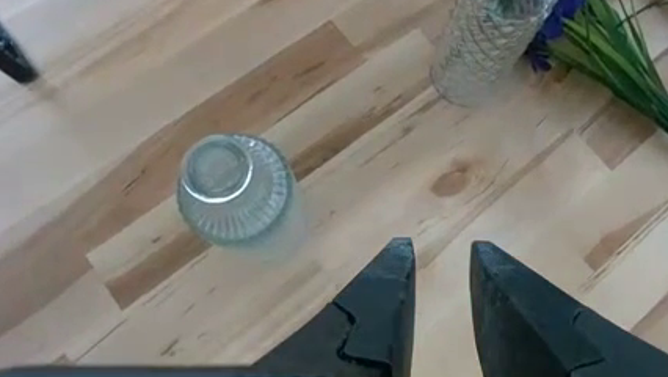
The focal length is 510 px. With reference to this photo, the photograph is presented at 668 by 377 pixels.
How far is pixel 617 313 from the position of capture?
32.5cm

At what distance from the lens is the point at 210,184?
0.234 m

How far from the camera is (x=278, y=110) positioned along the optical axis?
36.9cm

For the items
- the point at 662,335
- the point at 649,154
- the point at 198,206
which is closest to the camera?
the point at 198,206

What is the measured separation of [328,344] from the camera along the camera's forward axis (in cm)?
6.4

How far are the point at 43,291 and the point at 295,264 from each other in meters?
0.157

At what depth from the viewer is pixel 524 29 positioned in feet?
0.878

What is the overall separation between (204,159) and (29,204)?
0.620ft

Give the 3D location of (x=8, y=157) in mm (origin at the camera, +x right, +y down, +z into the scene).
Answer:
(-214, -21, 365)

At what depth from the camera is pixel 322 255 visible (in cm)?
34.3

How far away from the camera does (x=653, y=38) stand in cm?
37.2

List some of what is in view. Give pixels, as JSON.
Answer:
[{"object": "ribbed glass vase", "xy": [234, 190]}]

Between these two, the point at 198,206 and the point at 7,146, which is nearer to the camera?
the point at 198,206

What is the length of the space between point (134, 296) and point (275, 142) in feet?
0.438

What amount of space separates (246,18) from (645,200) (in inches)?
12.73

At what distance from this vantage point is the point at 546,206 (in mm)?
345

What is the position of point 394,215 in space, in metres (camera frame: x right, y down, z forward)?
(0.042, 0.019, 0.348)

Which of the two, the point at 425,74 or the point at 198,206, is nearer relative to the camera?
the point at 198,206
